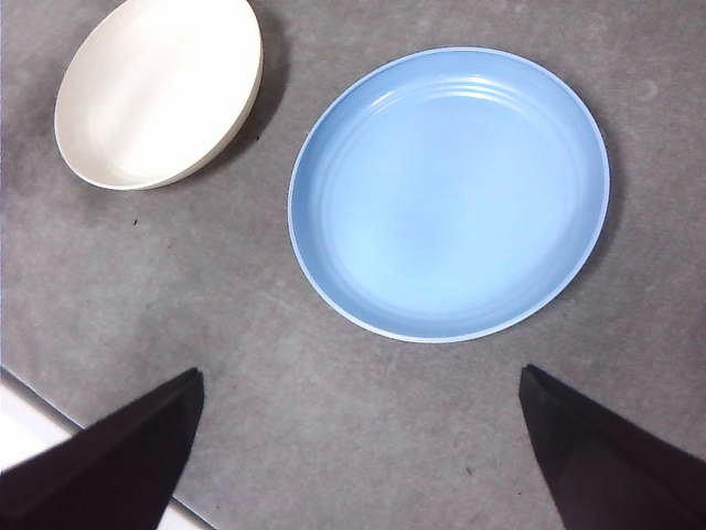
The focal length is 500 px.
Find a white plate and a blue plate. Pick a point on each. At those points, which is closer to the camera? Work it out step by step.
White plate: pixel (160, 91), depth: about 43.4 cm
Blue plate: pixel (449, 193), depth: about 33.2 cm
Depths: 33.2 < 43.4
Closer: blue plate
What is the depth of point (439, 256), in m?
0.32
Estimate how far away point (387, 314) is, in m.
0.32
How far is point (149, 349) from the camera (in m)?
0.37
